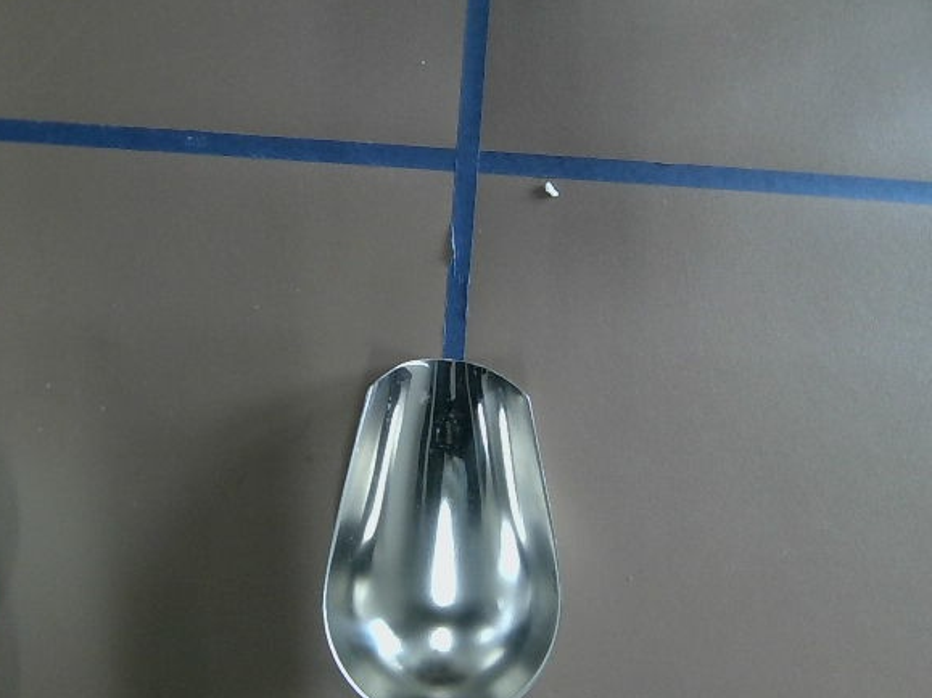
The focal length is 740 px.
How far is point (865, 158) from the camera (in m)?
0.337
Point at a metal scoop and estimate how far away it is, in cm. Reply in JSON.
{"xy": [443, 584], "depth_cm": 31.4}
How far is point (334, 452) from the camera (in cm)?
33.8
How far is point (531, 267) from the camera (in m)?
0.336
